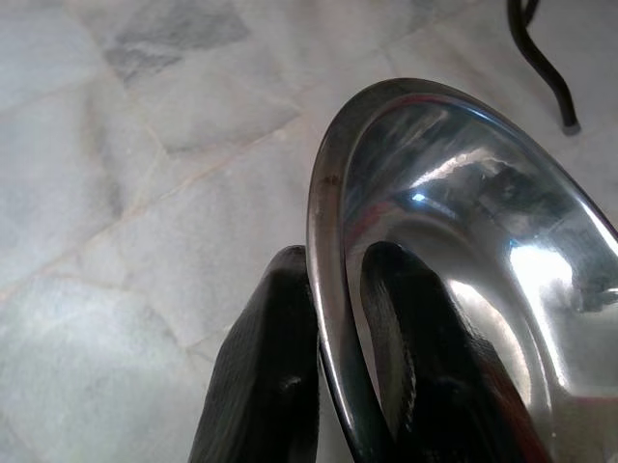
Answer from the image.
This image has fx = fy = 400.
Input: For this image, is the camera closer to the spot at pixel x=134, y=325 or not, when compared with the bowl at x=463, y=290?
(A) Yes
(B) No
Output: B
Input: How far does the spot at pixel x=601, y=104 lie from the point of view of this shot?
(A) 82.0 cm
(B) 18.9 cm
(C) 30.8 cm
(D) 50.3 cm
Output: A
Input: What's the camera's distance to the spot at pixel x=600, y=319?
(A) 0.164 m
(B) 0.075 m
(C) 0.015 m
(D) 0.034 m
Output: A
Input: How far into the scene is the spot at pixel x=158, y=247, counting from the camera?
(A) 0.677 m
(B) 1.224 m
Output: A
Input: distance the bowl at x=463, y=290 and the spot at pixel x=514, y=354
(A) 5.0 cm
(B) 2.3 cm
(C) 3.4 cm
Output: C
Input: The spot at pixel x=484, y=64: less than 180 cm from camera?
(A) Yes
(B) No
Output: A
